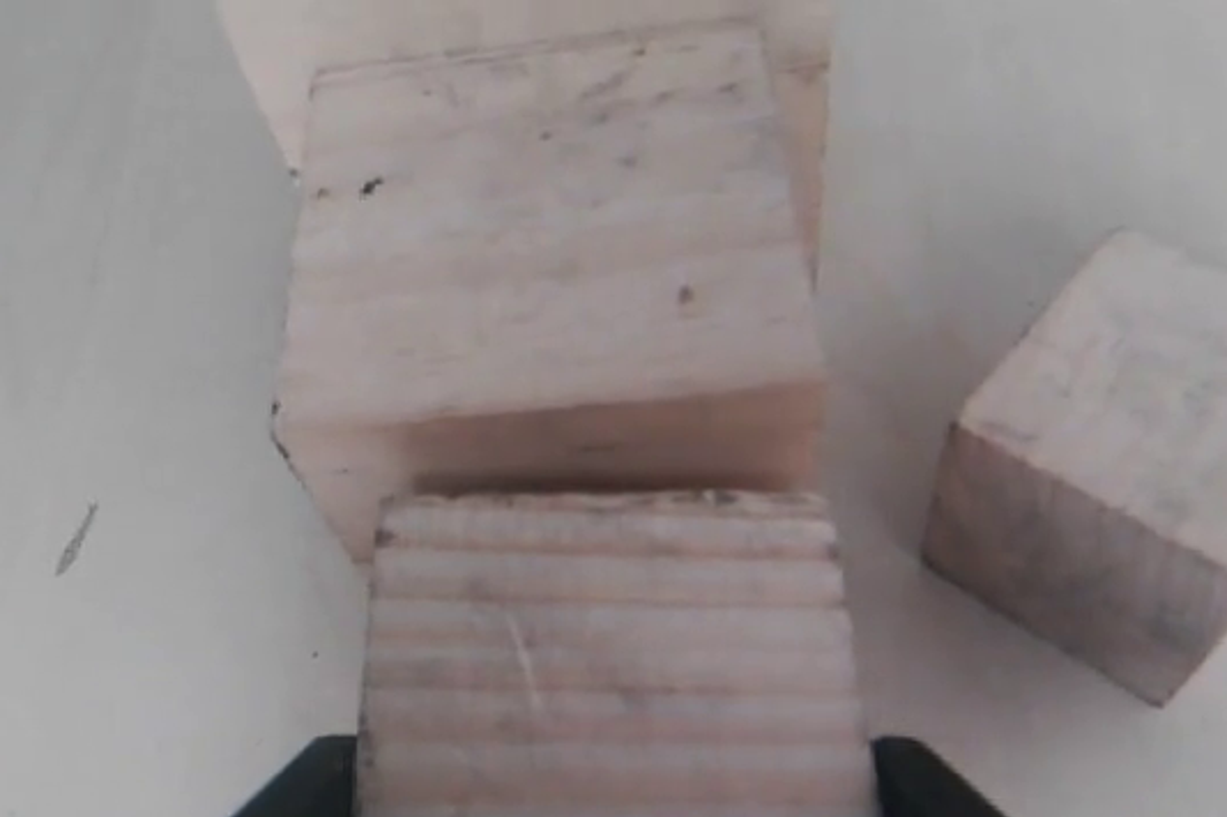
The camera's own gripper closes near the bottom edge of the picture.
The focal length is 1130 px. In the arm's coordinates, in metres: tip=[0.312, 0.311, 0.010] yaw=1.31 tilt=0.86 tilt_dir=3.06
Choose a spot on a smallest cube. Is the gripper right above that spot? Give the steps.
Smallest cube: pixel (1149, 449)
Going straight down, the gripper lands at: (606, 806)
Offset right in the picture: about 0.062 m
Offset up in the picture: about 0.039 m
Picture right, in the arm's axes = (cos(yaw), sin(yaw)) = (cos(1.31), sin(1.31)) = (0.258, 0.966)
Picture up, in the arm's axes = (-sin(yaw), cos(yaw)) = (-0.966, 0.258)
Move = offset right * picture right + offset up * picture up = 0.062 * (0.258, 0.966) + 0.039 * (-0.966, 0.258) = (-0.022, 0.070) m
Goal = tip + move = (0.312, 0.311) + (-0.022, 0.070) = (0.290, 0.381) m
Length of the move = sqrt((-0.022)^2 + 0.070^2) = 0.073 m
Lined up (within 0.02 m)? 0.073 >= 0.02, so no
